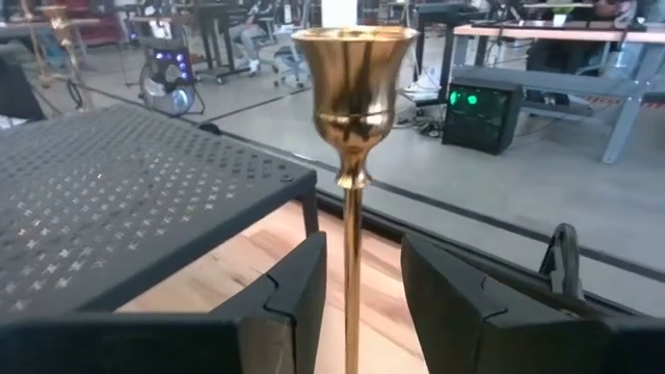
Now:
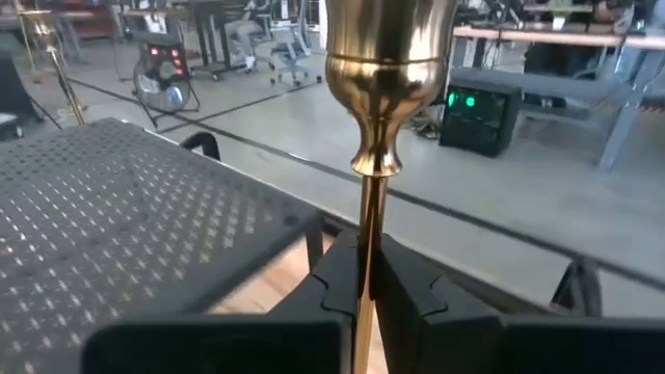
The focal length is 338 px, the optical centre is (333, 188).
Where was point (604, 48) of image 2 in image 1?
[606, 43]
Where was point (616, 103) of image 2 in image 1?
[619, 99]
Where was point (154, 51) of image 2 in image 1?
[159, 56]
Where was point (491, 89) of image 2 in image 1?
[493, 87]
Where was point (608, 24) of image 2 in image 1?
[609, 20]
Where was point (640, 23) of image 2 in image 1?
[641, 18]
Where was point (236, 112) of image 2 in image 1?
[240, 114]
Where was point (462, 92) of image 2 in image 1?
[464, 91]
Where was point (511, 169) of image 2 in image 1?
[514, 166]
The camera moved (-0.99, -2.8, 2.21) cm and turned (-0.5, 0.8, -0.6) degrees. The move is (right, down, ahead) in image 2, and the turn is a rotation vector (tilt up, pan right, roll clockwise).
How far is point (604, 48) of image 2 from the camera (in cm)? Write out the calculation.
In image 1: (606, 43)
Lens distortion: small
With the camera's turn undone = (606, 43) rotated by (0.5, -0.8, 0.6) degrees = (601, 44)
Shift in y = 44 - 48 = -4 px, too small to triangulate
Depth ≈ 229.0 cm
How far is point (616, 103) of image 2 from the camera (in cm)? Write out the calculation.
In image 1: (619, 99)
Lens distortion: small
With the camera's turn undone = (619, 99) rotated by (0.5, -0.8, 0.6) degrees = (613, 100)
Shift in x = 613 - 616 = -3 px, too small to triangulate
Depth ≈ 220.3 cm
